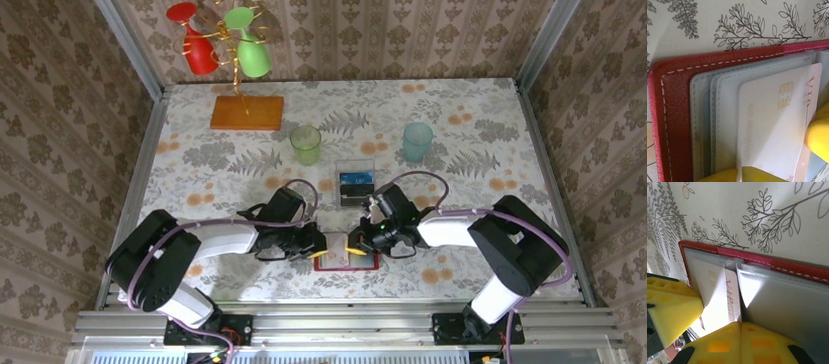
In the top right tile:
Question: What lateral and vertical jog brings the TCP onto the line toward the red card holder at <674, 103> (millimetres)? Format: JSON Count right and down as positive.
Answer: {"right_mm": -20, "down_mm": -41}

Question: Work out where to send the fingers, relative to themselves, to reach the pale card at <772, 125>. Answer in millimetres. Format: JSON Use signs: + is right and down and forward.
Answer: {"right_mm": 15, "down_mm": -16, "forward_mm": 15}

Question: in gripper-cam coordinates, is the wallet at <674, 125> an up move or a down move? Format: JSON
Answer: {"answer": "up"}

